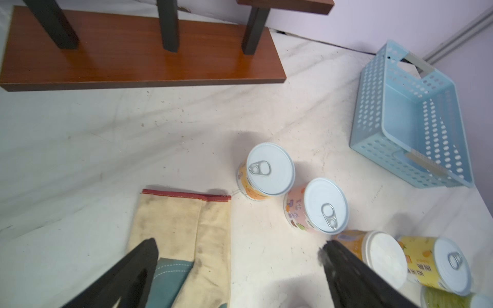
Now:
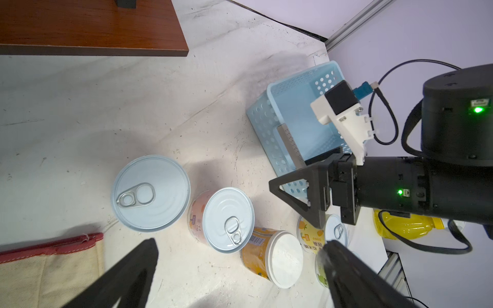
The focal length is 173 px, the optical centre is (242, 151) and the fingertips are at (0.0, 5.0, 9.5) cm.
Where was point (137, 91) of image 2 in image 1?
[251, 106]
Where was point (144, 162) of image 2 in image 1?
[264, 147]
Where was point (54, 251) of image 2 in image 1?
[206, 199]
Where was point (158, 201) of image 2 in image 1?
[273, 175]
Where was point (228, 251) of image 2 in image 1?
[325, 232]
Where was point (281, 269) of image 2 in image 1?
[381, 266]
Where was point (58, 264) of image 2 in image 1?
[209, 207]
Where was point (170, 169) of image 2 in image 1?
[281, 155]
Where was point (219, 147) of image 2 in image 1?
[308, 152]
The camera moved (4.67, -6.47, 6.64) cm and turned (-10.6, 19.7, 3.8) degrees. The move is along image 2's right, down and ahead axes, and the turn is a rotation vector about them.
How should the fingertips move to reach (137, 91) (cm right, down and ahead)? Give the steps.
Same point in image 1: (251, 106)
Lens distortion: small
Without the rotation = (251, 106) rotated by (10.6, -19.7, -3.8) degrees = (184, 68)
Shift in x = 184 - 137 = 47 px
Pixels from centre = 184 - 242 = -58 px
Depth = (focal length * move right - pixels from centre * move ahead) / shift = (173 * 4.67 - (-58) * 6.64) / 47 = (807.91 - (-385.12)) / 47 = 1193.03 / 47 = 25.4 cm
Right of the camera ~ -15.4 cm
Down from the camera ~ -8.3 cm
From the fingertips = (right, down, depth) - fingertips = (-15.4, -8.3, 25.4) - (0.0, 5.0, 9.5) = (-15.4, -13.3, 15.9) cm
Would the fingertips close on that exact spot? no
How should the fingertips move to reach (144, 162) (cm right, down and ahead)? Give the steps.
Same point in image 1: (264, 147)
Lens distortion: small
Without the rotation = (264, 147) rotated by (10.6, -19.7, -3.8) degrees = (202, 114)
Shift in x = 202 - 144 = 58 px
Pixels from centre = 202 - 242 = -40 px
Depth = (focal length * move right - pixels from centre * move ahead) / shift = (173 * 4.67 - (-40) * 6.64) / 58 = (807.91 - (-265.6)) / 58 = 1073.51 / 58 = 18.5 cm
Right of the camera = (x - centre x) * depth / focal length = (144 - 242) * 18.5 / 173 = -10.5 cm
Down from the camera = (y - centre y) * depth / focal length = (162 - 151) * 18.5 / 173 = 1.2 cm
From the fingertips = (right, down, depth) - fingertips = (-10.5, 1.2, 18.5) - (0.0, 5.0, 9.5) = (-10.5, -3.8, 9.0) cm
Would the fingertips close on that exact spot? no
